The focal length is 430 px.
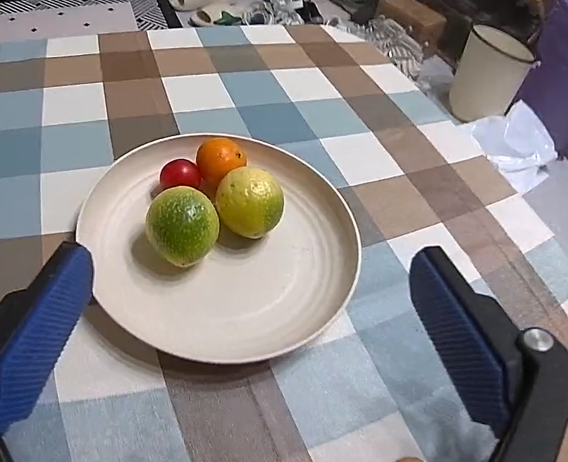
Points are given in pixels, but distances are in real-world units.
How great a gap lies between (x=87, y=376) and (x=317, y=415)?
0.459ft

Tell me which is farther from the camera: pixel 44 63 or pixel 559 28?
pixel 559 28

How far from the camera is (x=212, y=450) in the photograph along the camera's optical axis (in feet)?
0.746

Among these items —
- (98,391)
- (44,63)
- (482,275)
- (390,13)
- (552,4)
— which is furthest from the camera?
(390,13)

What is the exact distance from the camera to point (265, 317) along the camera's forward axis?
288mm

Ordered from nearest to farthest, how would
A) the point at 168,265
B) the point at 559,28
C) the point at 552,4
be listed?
the point at 168,265, the point at 559,28, the point at 552,4

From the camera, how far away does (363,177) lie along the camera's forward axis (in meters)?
0.400

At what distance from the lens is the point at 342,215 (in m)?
0.332

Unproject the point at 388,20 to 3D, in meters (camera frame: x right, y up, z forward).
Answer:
(0.401, 0.752, 1.431)

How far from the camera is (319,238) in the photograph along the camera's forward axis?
1.104 ft

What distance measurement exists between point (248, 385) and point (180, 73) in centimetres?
34.2

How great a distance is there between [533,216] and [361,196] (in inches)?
7.94

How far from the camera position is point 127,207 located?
0.313 metres

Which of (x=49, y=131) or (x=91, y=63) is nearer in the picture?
(x=49, y=131)

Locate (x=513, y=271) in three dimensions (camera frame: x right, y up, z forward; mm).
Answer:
(208, -48, 358)

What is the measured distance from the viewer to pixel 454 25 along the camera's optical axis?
4.720 feet

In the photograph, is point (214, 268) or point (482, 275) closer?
point (214, 268)

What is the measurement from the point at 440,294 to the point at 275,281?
0.695 feet

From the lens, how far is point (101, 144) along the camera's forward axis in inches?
13.97

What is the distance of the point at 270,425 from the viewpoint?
24.5 centimetres

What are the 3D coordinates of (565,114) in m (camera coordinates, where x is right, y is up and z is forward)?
(0.947, 0.323, 1.189)

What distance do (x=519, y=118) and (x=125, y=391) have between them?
1.374 metres

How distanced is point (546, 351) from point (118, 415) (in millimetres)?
226
